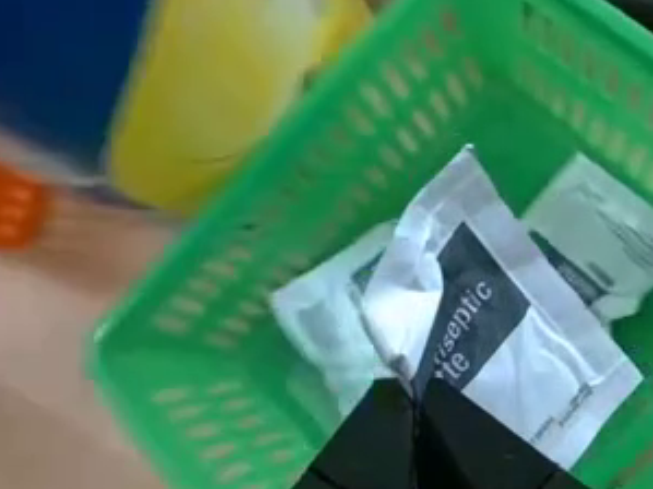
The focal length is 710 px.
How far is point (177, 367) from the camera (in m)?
0.201
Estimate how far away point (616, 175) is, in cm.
20.1
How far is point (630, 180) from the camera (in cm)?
20.0
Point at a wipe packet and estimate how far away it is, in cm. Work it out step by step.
Pixel: (608, 239)
Endpoints: (564, 276), (641, 199)
Size in the image = sqrt((641 - 564)**2 + (276 - 199)**2) = 109 px
Actual size ~ 3.1 cm
Distance = focal length * actual size / size in the image = 710 * 3.1 / 109 = 20.2 cm
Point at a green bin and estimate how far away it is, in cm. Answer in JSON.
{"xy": [501, 64], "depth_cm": 20.7}
